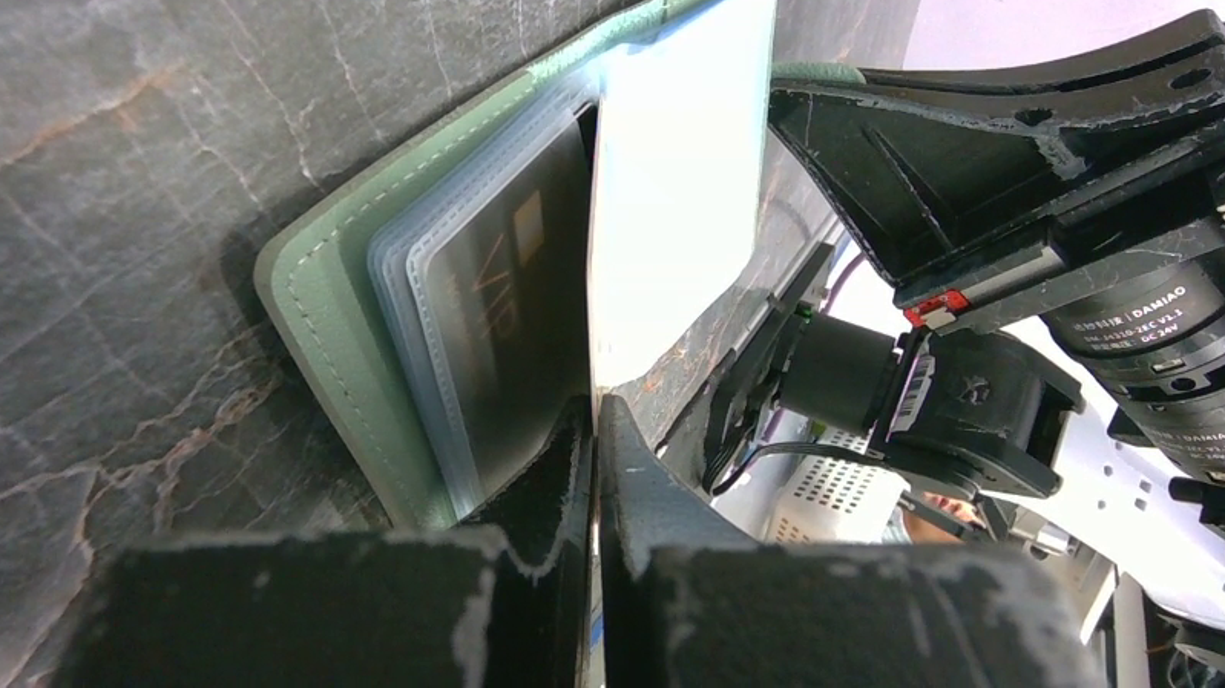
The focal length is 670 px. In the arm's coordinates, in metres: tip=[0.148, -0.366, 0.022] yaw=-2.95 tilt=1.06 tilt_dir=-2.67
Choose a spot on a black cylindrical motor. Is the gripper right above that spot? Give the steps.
Black cylindrical motor: pixel (1149, 334)
Going straight down, the gripper lands at: (536, 381)
Error right in the picture: about 0.126 m
Error up in the picture: about -0.018 m, ignoring height (the point only appears above the landing spot because of the viewpoint)
Picture right, in the arm's axes = (cos(yaw), sin(yaw)) = (cos(-2.95), sin(-2.95)) = (-0.982, -0.190)
Picture up, in the arm's axes = (-sin(yaw), cos(yaw)) = (0.190, -0.982)
Move = error right * picture right + error up * picture up = 0.126 * (-0.982, -0.190) + (-0.018) * (0.190, -0.982) = (-0.127, -0.006) m
New position = tip + move = (0.148, -0.366) + (-0.127, -0.006) = (0.021, -0.372) m
Distance to move = sqrt((-0.127)^2 + (-0.006)^2) = 0.127 m
Lined up (within 0.02 m)? 0.127 >= 0.02, so no
